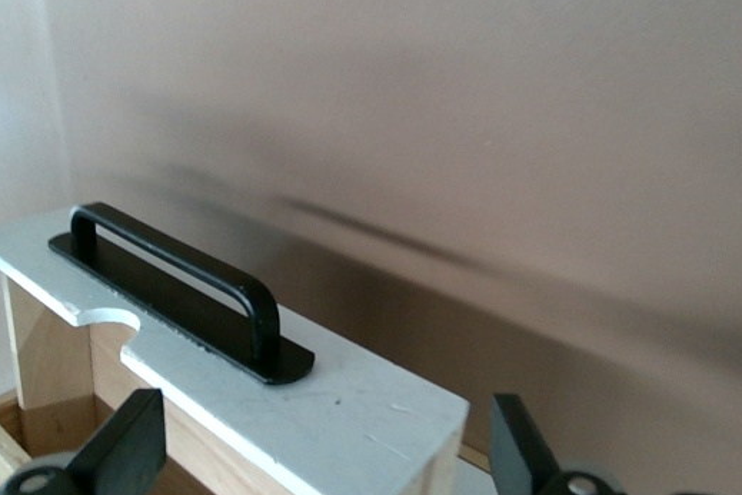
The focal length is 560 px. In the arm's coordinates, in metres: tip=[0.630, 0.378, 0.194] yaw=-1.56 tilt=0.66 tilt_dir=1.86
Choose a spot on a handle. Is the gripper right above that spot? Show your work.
Handle: at (260, 308)
Spot straight below the gripper: (545, 233)
Gap right in the picture ≈ -0.077 m
Gap up in the picture ≈ -0.010 m
Picture right, in the arm's axes = (cos(yaw), sin(yaw)) = (cos(-1.56), sin(-1.56)) = (0.011, -1.000)
Picture up, in the arm's axes = (-sin(yaw), cos(yaw)) = (1.000, 0.011)
Move = gap right × picture right + gap up × picture up = -0.077 × (0.011, -1.000) + (-0.010) × (1.000, 0.011) = (-0.011, 0.077) m
Goal = tip + move = (0.630, 0.378) + (-0.011, 0.077) = (0.619, 0.455) m
Distance to move = √((-0.011)² + 0.077²) = 0.078 m
Lined up (within 0.02 m)? 0.078 ≥ 0.02, so no
